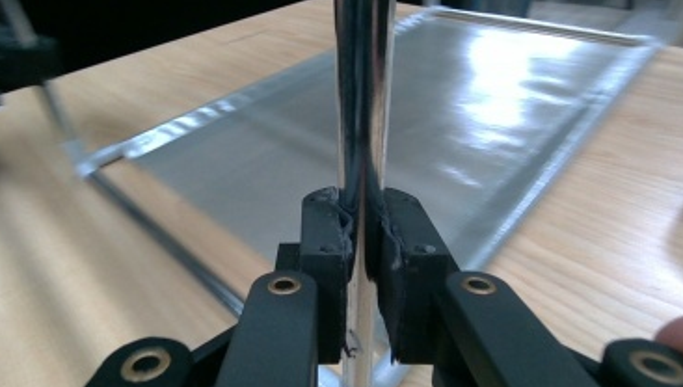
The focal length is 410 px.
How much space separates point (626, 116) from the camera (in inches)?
12.62

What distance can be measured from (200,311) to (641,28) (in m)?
2.964

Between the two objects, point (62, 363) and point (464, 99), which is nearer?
point (62, 363)

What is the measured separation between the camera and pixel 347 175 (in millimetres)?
81

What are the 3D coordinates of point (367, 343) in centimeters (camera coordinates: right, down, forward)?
(0.6, 3.7, 9.9)

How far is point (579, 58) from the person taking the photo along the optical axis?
0.416 metres

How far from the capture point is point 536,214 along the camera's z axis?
9.25 inches

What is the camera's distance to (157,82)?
42.3 cm

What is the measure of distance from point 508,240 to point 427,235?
6.27 inches

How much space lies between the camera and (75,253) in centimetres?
22.6

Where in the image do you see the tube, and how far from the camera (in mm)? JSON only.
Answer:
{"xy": [360, 229], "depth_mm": 85}

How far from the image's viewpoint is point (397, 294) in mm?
76

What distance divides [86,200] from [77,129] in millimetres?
119

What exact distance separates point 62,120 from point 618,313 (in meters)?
0.348

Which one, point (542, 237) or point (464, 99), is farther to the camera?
point (464, 99)

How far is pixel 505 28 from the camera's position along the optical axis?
0.500 m

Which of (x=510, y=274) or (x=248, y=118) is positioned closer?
(x=510, y=274)

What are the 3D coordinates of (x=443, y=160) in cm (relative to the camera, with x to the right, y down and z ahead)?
(7.0, -2.2, 28.2)
